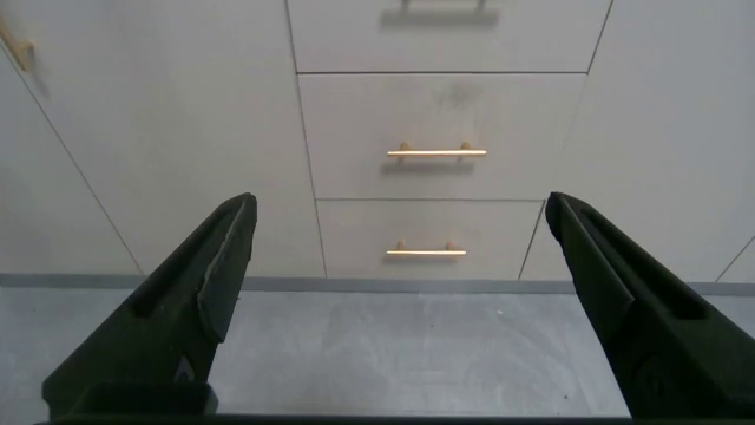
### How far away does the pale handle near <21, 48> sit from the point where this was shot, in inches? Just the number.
20.6

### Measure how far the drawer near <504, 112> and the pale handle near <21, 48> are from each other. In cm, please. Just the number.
68.3

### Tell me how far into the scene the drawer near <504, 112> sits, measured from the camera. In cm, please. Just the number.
57.8

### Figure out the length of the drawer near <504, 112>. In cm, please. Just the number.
40.8

